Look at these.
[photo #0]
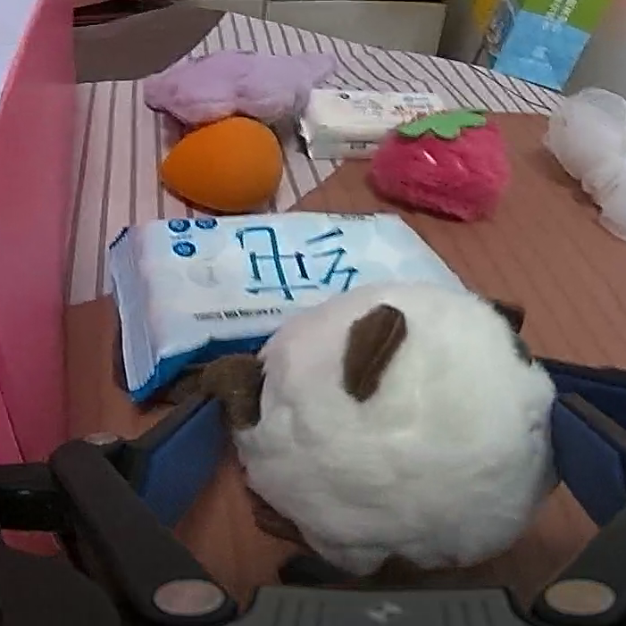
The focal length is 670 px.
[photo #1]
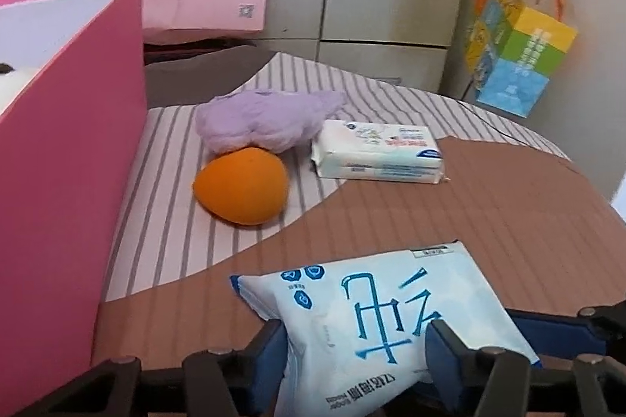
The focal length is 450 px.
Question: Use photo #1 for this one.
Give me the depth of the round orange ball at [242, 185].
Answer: Roughly 215 mm.

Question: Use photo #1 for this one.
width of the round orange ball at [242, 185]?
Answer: That'd be about 51 mm.

